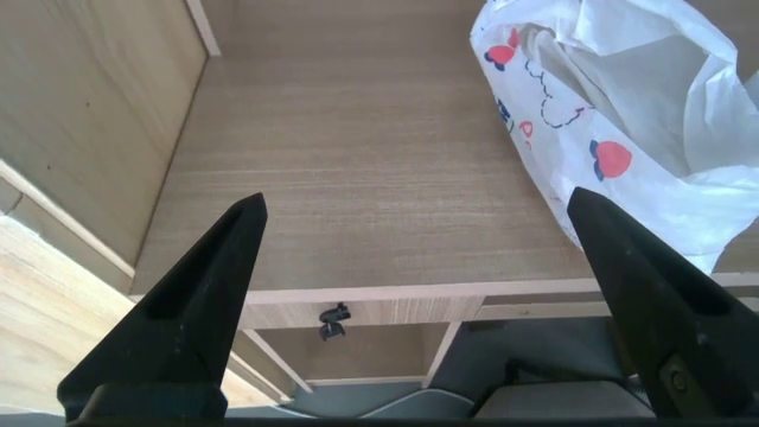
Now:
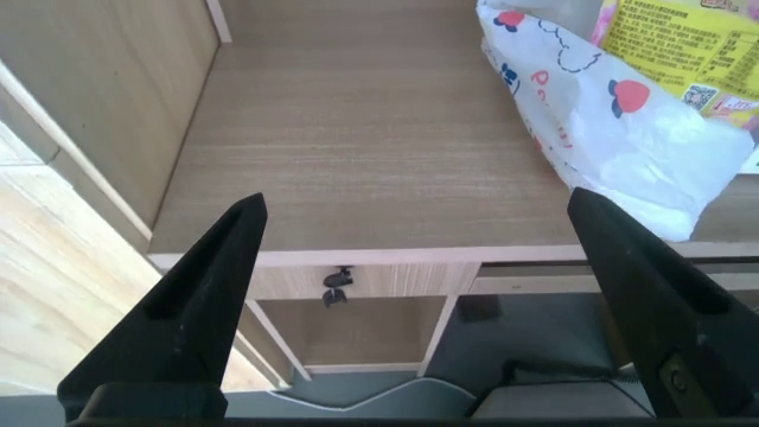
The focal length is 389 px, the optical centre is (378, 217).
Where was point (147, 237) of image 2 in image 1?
[130, 275]
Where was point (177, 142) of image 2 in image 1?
[161, 169]
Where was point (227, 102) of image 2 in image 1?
[214, 123]
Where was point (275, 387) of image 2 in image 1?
[276, 402]
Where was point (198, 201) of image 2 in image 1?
[184, 234]
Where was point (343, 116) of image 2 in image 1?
[338, 136]
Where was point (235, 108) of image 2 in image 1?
[223, 129]
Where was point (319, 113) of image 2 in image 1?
[312, 133]
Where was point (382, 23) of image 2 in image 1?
[379, 31]
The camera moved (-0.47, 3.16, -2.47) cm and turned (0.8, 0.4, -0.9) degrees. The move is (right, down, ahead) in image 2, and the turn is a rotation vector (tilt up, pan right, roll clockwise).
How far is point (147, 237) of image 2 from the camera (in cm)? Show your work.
Match in image 1: (130, 275)
Lens distortion: small
Without the rotation = (130, 275) rotated by (-0.8, -0.4, 0.9) degrees = (125, 277)
Parallax in y = 277 - 237 = 40 px
Pixels from centre = 277 - 217 = 60 px
Depth = (focal length · move down - pixels from centre · move ahead) / parallax = (389 · 3.16 - 60 · (-2.47)) / 40 = (1229.24 - (-148.2)) / 40 = 1377.44 / 40 = 34.4 cm
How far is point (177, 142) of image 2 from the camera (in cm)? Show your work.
Match in image 1: (161, 169)
Lens distortion: small
Without the rotation = (161, 169) rotated by (-0.8, -0.4, 0.9) degrees = (159, 171)
Parallax in y = 171 - 142 = 29 px
Pixels from centre = 171 - 217 = -46 px
Depth = (focal length · move down - pixels from centre · move ahead) / parallax = (389 · 3.16 - (-46) · (-2.47)) / 29 = (1229.24 - 113.62) / 29 = 1115.62 / 29 = 38.5 cm
